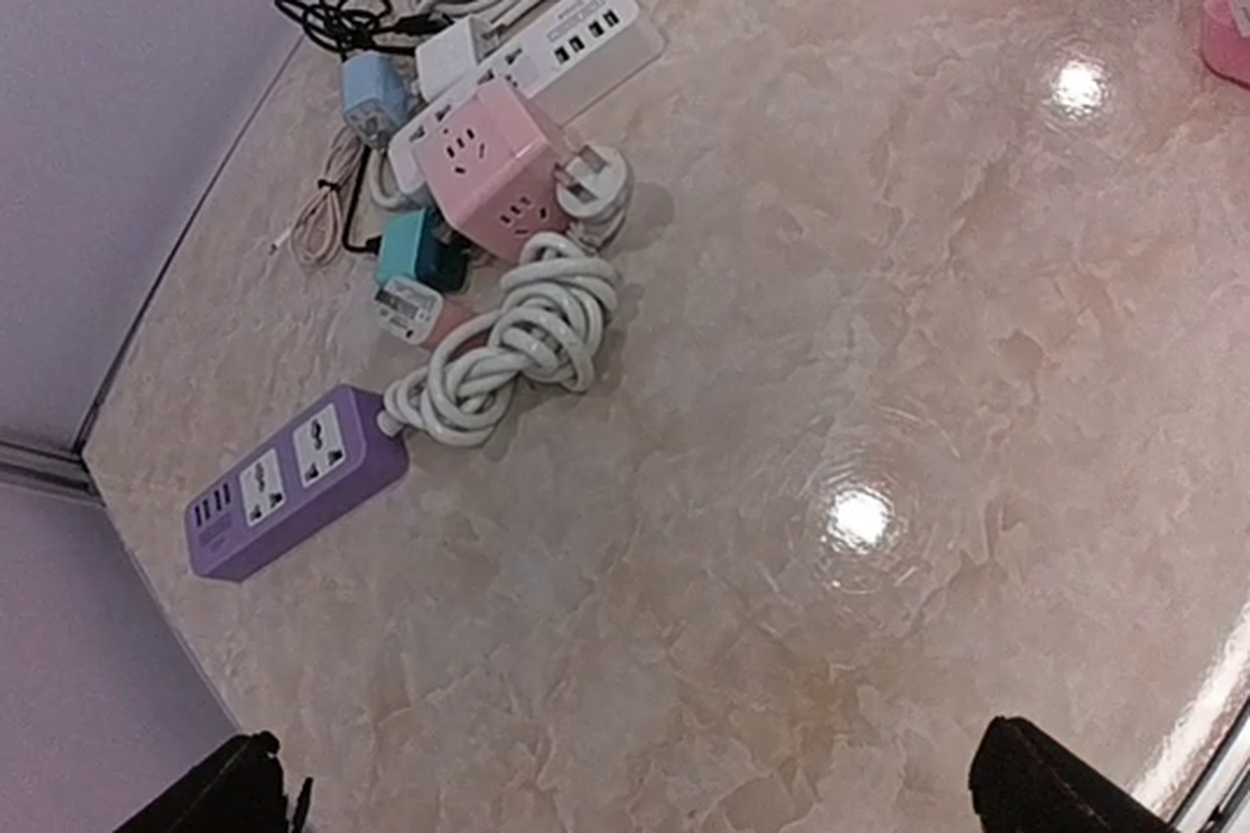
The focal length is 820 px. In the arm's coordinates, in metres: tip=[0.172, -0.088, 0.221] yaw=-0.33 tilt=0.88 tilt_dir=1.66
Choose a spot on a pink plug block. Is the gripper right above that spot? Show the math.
Pink plug block: at (492, 154)
Where the gripper would land: (889, 675)
Gap right in the image ~ -0.138 m
Gap up in the image ~ 0.226 m
Image right, in the arm's axes = (cos(yaw), sin(yaw)) = (cos(-0.33), sin(-0.33)) = (0.946, -0.324)
Image up, in the arm's axes = (-sin(yaw), cos(yaw)) = (0.324, 0.946)
Move = gap right * image right + gap up * image up = -0.138 * (0.946, -0.324) + 0.226 * (0.324, 0.946) = (-0.057, 0.259) m
Target = tip + move = (0.172, -0.088) + (-0.057, 0.259) = (0.115, 0.171) m
Distance to move = sqrt((-0.057)**2 + 0.259**2) = 0.265 m
Lined up (within 0.02 m)? 0.265 >= 0.02, so no
